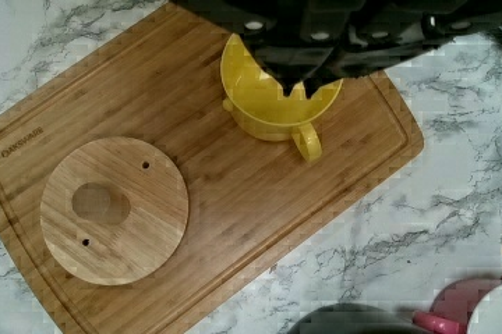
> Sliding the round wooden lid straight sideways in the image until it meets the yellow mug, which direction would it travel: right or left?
Right.
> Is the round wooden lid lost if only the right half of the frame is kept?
Yes.
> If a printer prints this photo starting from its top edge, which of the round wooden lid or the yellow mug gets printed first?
The yellow mug.
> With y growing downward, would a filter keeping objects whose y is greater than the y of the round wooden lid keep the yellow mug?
No.
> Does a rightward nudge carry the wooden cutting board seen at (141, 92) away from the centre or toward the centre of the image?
Toward the centre.
